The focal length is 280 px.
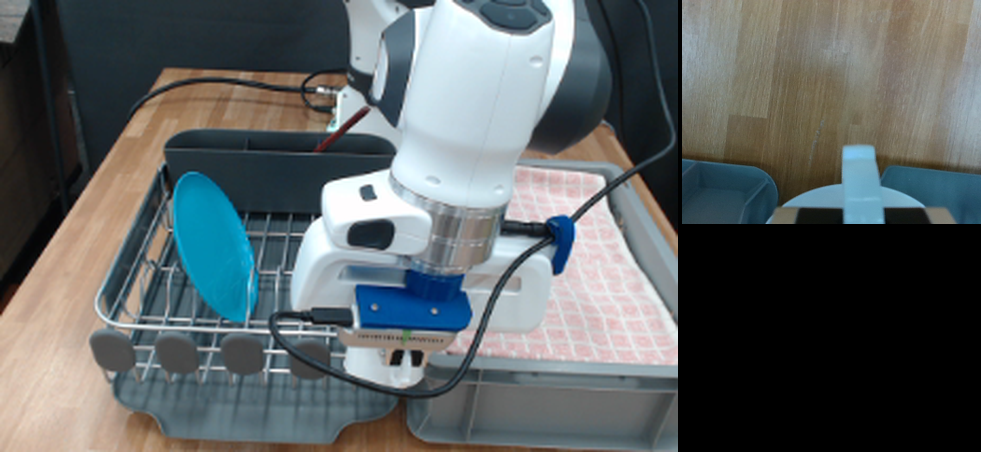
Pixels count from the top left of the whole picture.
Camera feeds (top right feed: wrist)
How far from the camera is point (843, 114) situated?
0.224 metres

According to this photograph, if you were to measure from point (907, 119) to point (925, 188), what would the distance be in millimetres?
54

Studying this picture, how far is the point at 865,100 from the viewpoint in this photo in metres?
0.225

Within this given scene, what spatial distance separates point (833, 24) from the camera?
0.215 meters

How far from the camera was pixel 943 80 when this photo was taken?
9.14 inches

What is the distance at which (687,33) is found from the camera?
0.202 metres

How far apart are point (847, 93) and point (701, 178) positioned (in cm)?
12.2

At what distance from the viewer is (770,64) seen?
21.2 cm

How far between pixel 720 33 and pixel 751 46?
0.023 metres

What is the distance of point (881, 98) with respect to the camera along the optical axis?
0.227 meters

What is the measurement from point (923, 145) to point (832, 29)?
0.119 m

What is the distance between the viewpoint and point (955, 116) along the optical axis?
0.237m

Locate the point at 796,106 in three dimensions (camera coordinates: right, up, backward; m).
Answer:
(-0.031, 0.004, -0.218)

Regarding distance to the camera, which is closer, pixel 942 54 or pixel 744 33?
pixel 744 33

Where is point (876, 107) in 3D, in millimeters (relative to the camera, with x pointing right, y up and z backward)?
(32, 3, -227)
